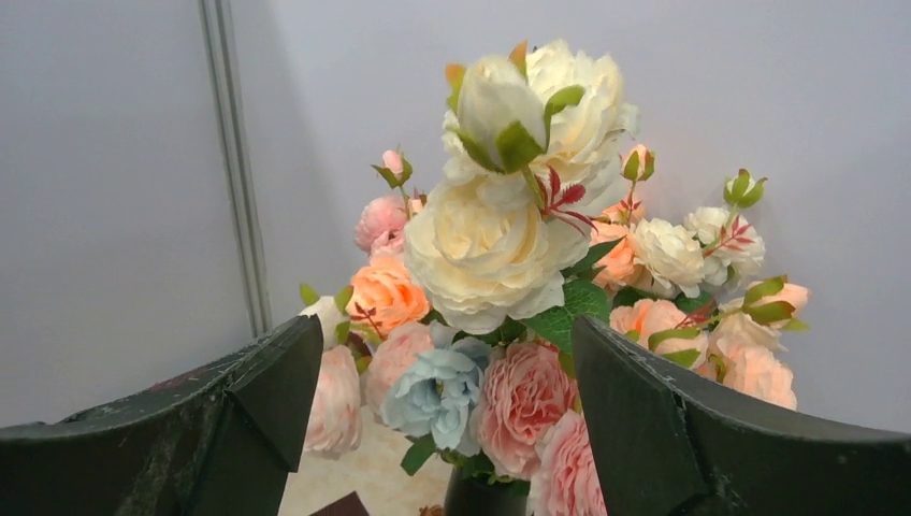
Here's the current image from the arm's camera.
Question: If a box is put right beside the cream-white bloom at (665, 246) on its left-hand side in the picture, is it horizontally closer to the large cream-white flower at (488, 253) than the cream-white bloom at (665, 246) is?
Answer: yes

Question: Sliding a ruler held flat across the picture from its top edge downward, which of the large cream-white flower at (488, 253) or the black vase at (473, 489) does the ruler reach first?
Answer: the large cream-white flower

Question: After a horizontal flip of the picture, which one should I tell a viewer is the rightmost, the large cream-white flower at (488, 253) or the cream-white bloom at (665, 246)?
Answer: the large cream-white flower

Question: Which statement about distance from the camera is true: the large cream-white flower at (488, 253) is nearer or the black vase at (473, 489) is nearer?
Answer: the large cream-white flower is nearer

